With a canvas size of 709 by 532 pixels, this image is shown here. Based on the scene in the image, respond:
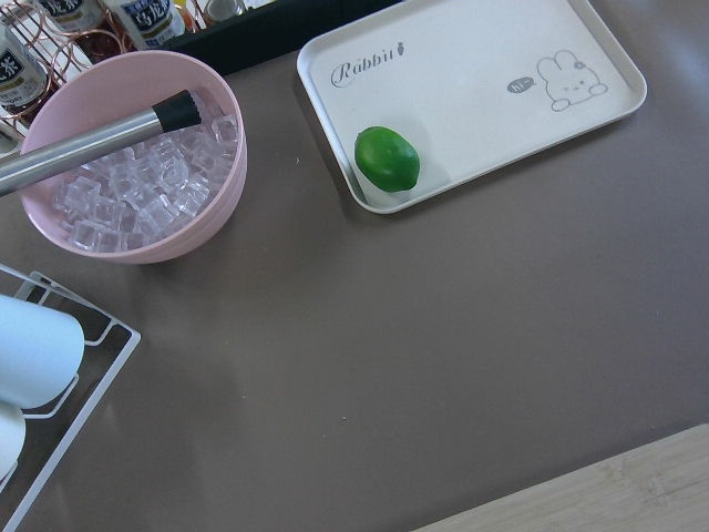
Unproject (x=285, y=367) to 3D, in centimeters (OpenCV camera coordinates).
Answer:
(-6.3, 8.8, 46.2)

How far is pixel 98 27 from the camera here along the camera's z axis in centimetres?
58.8

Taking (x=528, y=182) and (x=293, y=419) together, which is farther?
(x=528, y=182)

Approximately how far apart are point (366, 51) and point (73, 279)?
1.271ft

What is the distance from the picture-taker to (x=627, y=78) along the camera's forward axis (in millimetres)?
516

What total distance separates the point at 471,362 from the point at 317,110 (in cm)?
29.8

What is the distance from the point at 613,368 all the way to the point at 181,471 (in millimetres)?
377

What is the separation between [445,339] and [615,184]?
0.721 feet

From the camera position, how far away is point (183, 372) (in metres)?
0.471

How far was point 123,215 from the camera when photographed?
0.454 meters

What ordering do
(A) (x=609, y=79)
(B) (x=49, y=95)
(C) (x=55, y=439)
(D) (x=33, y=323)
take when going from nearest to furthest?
1. (D) (x=33, y=323)
2. (C) (x=55, y=439)
3. (A) (x=609, y=79)
4. (B) (x=49, y=95)

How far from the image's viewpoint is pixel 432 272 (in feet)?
1.562

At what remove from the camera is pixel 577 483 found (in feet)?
1.290

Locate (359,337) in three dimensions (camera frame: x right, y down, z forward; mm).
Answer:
(4, 62, 464)

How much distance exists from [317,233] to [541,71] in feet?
0.939

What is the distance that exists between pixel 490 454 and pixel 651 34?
0.457 metres

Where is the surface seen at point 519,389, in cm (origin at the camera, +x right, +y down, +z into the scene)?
(13.8, 10.2, 43.4)

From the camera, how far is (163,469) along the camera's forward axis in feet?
1.457

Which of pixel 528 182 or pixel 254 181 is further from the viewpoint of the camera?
pixel 254 181

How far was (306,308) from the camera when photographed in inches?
18.80

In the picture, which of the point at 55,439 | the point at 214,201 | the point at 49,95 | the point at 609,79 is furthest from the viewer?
the point at 49,95

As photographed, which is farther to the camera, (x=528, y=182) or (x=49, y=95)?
(x=49, y=95)

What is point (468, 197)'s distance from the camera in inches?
19.56
